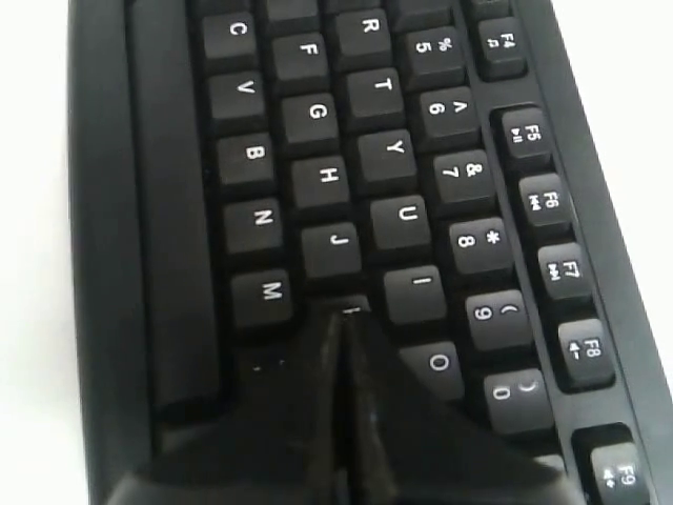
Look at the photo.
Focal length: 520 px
Determine the axial distance between the fingertips and the keyboard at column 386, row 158.
Answer:
Close to 1.5 inches.
How far do you have to raise or lower the gripper, in its own frame, to point straight at the keyboard?
Answer:
That's 1.7 inches up, gripper frame.
Is the keyboard further left than the gripper is?
Answer:
nope
